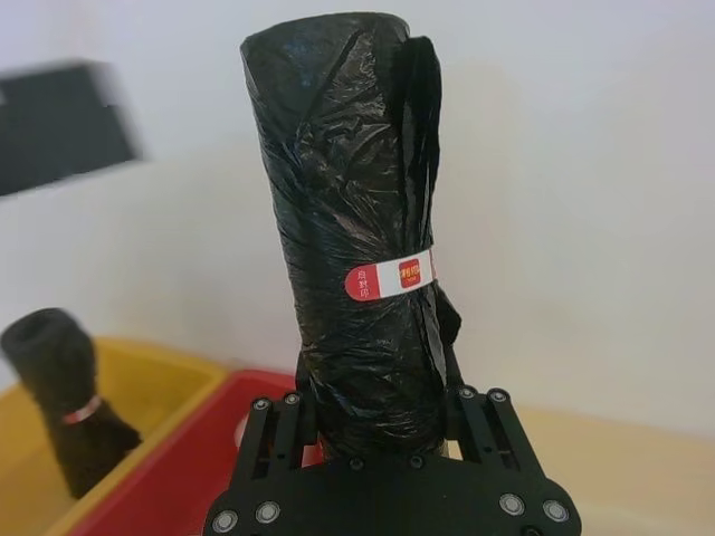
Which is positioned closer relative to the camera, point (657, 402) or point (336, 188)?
point (336, 188)

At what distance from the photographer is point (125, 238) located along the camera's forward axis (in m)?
0.41

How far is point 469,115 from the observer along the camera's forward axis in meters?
0.26

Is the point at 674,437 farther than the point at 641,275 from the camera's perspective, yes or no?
Yes

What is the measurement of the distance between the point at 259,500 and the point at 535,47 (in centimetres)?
24.4

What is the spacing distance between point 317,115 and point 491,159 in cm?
18.4

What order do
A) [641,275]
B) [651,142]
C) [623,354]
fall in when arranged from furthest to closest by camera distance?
[623,354]
[641,275]
[651,142]

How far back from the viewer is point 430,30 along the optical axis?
247 mm

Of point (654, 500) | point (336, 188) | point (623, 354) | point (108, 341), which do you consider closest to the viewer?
point (336, 188)

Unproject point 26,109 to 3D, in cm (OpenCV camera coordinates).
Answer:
(-4.6, -2.2, 6.0)

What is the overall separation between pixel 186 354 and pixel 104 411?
0.319ft

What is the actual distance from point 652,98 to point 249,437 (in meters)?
0.25

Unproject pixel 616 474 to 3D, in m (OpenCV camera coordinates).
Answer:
(0.189, 0.152, 0.320)

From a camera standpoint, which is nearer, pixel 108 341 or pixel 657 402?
pixel 657 402

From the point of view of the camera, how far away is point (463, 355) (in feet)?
1.11

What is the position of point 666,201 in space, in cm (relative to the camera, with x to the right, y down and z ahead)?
(17.1, -3.7, 24.2)

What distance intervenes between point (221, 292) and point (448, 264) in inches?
8.12

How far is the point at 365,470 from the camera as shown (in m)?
0.11

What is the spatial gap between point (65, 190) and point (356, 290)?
396 mm

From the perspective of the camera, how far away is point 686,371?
0.923 feet

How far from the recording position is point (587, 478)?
330mm

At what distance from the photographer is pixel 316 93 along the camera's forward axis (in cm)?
10.7

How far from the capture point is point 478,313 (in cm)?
31.7
